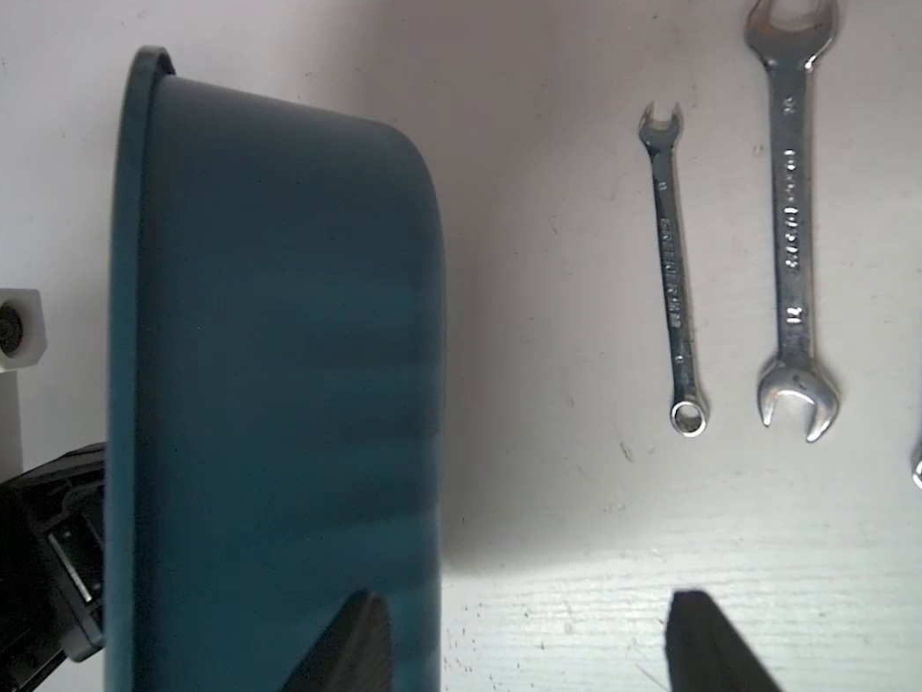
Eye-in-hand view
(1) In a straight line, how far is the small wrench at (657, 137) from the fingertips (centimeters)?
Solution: about 18.0 cm
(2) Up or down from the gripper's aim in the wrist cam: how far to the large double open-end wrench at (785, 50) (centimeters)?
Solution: up 6.4 cm
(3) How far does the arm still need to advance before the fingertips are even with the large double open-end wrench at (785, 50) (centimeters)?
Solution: about 15.8 cm
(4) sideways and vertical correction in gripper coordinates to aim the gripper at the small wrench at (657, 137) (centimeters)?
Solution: right 5.1 cm / up 3.2 cm
